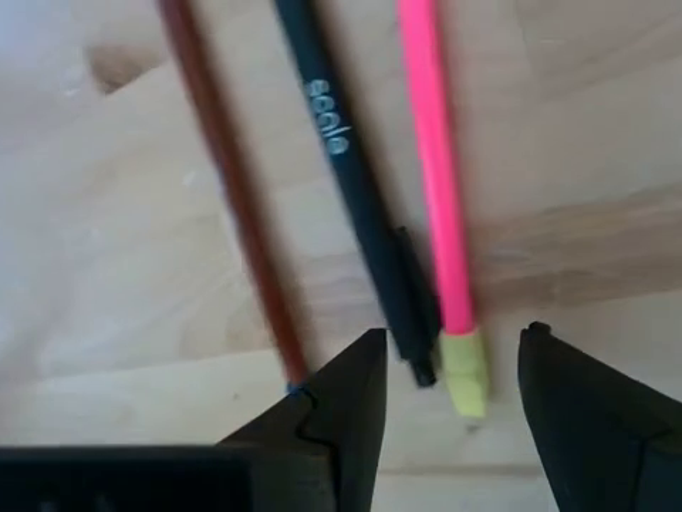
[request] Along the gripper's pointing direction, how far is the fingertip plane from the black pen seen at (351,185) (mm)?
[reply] 19
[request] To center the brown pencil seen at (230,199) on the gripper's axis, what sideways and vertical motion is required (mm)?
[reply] 64 left, 25 up
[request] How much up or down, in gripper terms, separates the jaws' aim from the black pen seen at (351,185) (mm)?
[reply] 34 up
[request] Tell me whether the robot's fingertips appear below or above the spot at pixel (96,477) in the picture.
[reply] above
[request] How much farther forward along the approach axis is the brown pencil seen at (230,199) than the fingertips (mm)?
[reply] 43
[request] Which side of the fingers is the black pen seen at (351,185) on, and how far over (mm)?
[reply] 23 left
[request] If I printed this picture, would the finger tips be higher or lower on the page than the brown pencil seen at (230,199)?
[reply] lower
